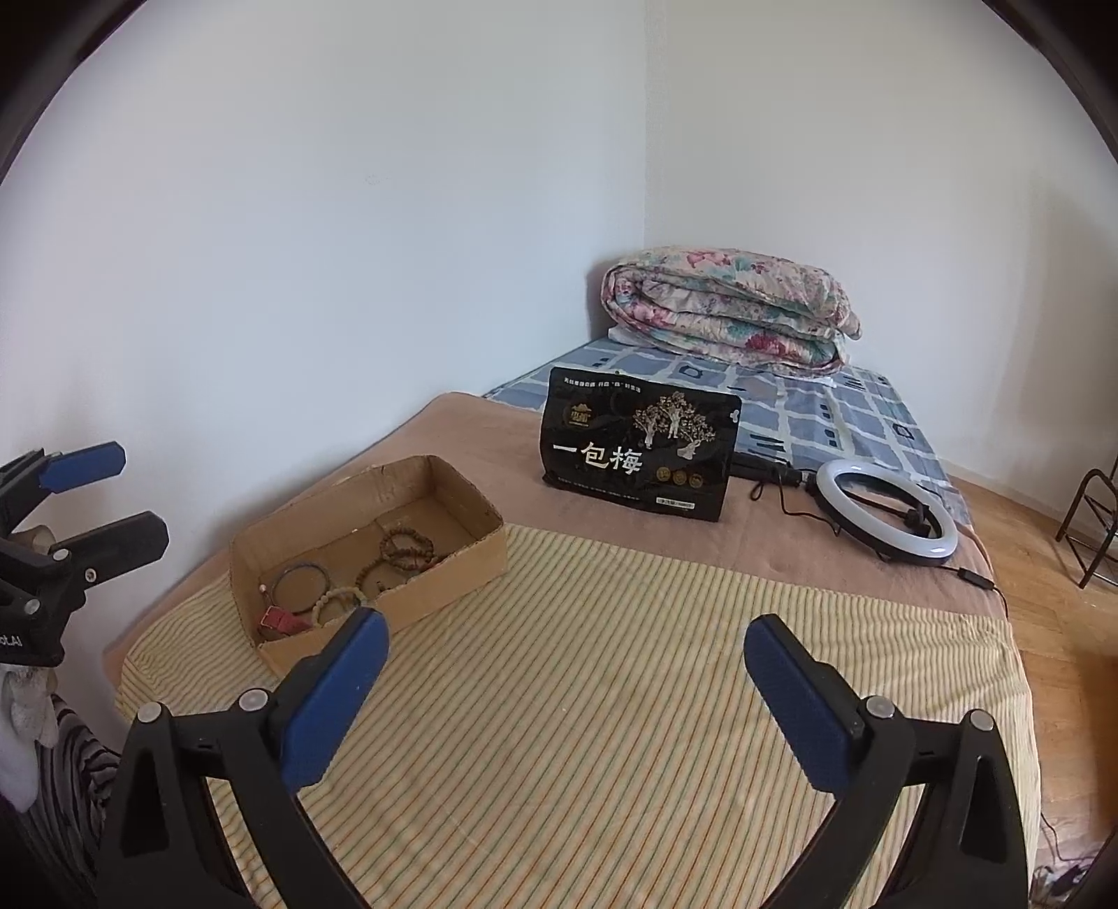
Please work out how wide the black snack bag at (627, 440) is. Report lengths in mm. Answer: 151 mm
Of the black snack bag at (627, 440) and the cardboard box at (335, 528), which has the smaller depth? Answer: The cardboard box
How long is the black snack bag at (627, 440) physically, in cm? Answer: 23.1 cm
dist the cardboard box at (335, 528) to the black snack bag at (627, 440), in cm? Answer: 35.6 cm
